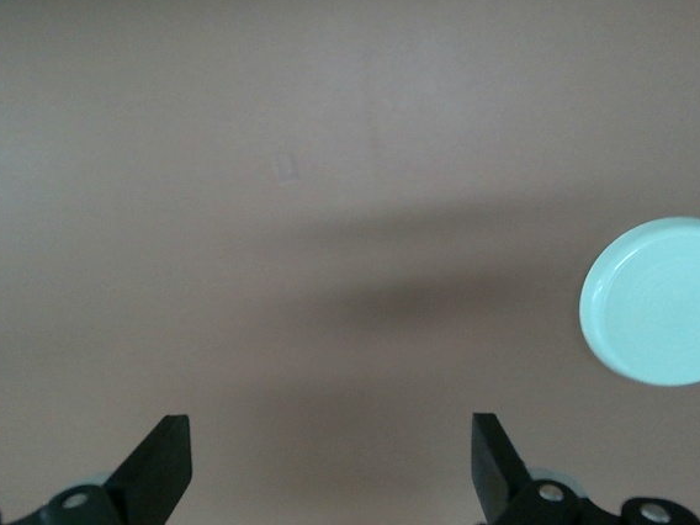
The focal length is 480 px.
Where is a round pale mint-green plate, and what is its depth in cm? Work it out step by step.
Position in the image: (666, 303)
Edge pixels: (665, 218), (665, 385)
Apparent span = 385 - 218 = 167 px
True span ≈ 17.7 cm
Distance from the camera = focal length * true span / apparent span = 480 * 17.7 / 167 = 50.9 cm
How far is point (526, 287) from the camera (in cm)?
50.7
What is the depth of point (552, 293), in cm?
50.6
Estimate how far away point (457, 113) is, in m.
0.47
